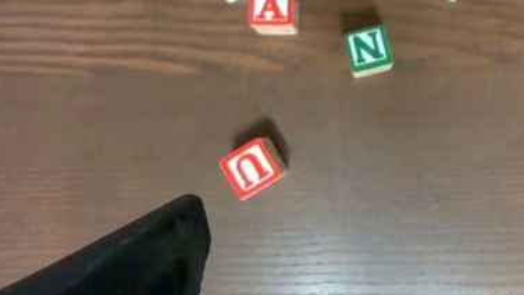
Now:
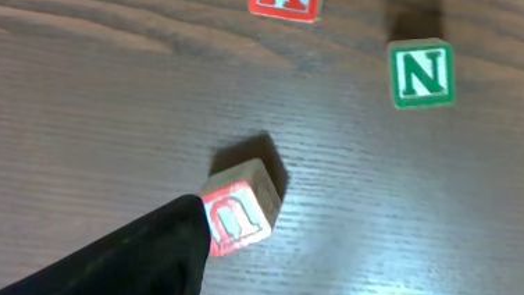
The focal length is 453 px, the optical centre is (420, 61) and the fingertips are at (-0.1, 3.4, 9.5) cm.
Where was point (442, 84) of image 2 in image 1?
[382, 52]
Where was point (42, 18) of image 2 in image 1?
[117, 62]
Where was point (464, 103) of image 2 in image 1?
[407, 75]
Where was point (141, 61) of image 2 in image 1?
[181, 82]
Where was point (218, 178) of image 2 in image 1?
[238, 148]
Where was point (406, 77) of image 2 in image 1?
[357, 51]
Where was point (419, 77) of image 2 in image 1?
[365, 49]
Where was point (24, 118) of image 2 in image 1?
[105, 135]
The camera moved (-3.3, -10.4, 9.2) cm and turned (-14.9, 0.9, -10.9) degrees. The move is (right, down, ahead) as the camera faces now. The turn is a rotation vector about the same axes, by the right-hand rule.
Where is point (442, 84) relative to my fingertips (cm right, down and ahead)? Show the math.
In image 1: (382, 52)
Lens distortion: small
Corrected for the turn = (382, 52) rotated by (14.9, -0.9, 10.9) degrees = (387, -77)
Shift in y = -77 - 84 = -161 px
Pixels from centre = -77 - 61 = -138 px
Depth = (focal length · move down - pixels from centre · move ahead) / shift = (453 · (-10.4) - (-138) · 9.2) / (-161) = (-4711.2 - (-1269.6)) / (-161) = -3441.6 / (-161) = 21.4 cm
Right of the camera = (x - centre x) · depth / focal length = (442 - 420) · 21.4 / 453 = 1.0 cm
Down from the camera = (y - centre y) · depth / focal length = (84 - 61) · 21.4 / 453 = 1.1 cm
From the fingertips = (right, down, depth) - fingertips = (1.0, 1.1, 21.4) - (-0.1, 3.4, 9.5) = (1.1, -2.3, 11.9) cm
Between the fingers? no
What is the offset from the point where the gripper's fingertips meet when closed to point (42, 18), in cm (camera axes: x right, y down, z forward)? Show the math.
In image 1: (117, 62)
Lens distortion: small
Corrected for the turn = (117, 62) rotated by (14.9, -0.9, 10.9) degrees = (108, -121)
Shift in y = -121 - 18 = -139 px
Pixels from centre = -121 - 61 = -182 px
Depth = (focal length · move down - pixels from centre · move ahead) / shift = (453 · (-10.4) - (-182) · 9.2) / (-139) = (-4711.2 - (-1674.4)) / (-139) = -3036.8 / (-139) = 21.8 cm
Right of the camera ≈ -18.5 cm
Down from the camera ≈ -2.1 cm
From the fingertips = (right, down, depth) - fingertips = (-18.5, -2.1, 21.8) - (-0.1, 3.4, 9.5) = (-18.4, -5.5, 12.3) cm
Between the fingers? no
